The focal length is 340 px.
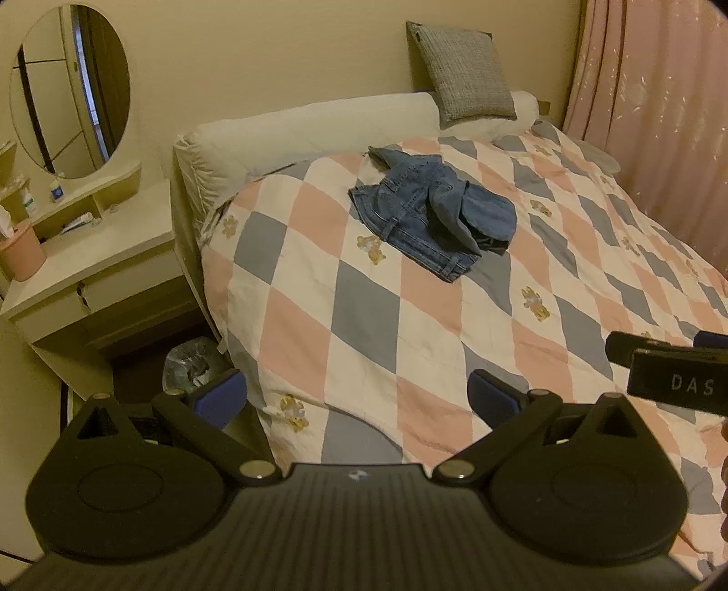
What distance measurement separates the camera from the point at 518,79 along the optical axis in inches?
50.95

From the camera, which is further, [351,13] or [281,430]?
[351,13]

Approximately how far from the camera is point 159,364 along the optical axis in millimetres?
1144

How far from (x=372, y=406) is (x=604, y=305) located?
58.8 centimetres

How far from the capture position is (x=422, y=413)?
502mm

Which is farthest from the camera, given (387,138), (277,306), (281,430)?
(387,138)

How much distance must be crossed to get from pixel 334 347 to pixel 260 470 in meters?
0.51

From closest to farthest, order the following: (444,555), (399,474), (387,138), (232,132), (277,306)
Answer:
(444,555)
(399,474)
(277,306)
(232,132)
(387,138)

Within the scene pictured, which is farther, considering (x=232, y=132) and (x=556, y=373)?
(x=232, y=132)

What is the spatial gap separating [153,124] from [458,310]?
95.7 cm

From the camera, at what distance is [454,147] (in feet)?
3.21

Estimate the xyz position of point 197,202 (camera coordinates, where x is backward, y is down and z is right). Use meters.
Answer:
(-0.906, -0.258, -0.470)

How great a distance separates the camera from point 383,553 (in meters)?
0.04

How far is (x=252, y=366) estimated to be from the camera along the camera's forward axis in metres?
0.56

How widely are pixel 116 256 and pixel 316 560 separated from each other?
0.84 m

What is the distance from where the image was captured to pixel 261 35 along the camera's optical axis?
2.523 feet

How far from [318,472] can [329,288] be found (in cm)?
56.0

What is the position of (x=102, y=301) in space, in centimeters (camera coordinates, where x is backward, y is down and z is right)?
(-69.8, 2.9, -65.5)

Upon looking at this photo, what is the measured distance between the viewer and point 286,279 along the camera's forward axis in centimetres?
62.5

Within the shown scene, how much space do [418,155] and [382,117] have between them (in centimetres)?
23.6

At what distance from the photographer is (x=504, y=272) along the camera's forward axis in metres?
0.66

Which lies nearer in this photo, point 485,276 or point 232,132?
point 485,276

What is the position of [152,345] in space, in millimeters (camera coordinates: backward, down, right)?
(-1184, 224, -823)
